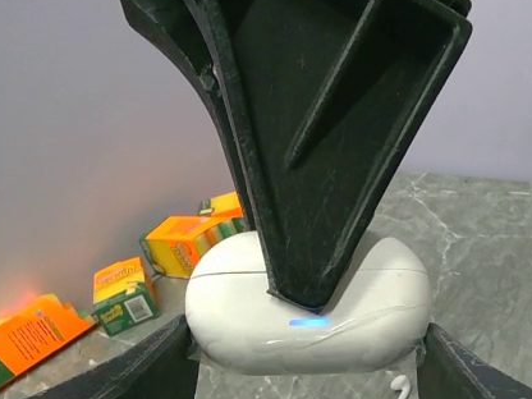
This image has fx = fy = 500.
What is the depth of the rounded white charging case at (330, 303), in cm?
13.3
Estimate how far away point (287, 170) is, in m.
0.125
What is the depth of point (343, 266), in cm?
12.6
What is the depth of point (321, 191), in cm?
12.6
